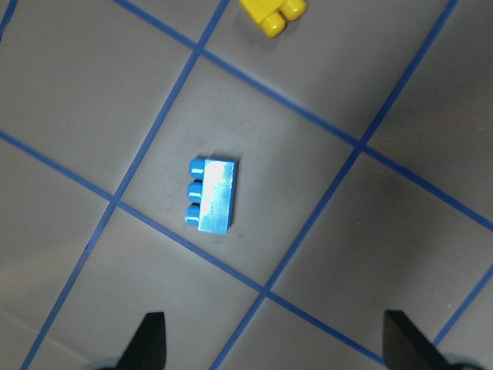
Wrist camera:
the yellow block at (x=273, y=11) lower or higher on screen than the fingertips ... higher
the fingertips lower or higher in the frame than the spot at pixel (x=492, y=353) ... higher
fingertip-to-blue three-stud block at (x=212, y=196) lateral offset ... 60 mm left
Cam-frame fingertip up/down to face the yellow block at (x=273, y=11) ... up
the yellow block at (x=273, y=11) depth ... 416 mm
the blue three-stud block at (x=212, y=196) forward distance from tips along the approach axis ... 285 mm
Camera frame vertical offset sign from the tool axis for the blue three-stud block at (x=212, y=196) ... up
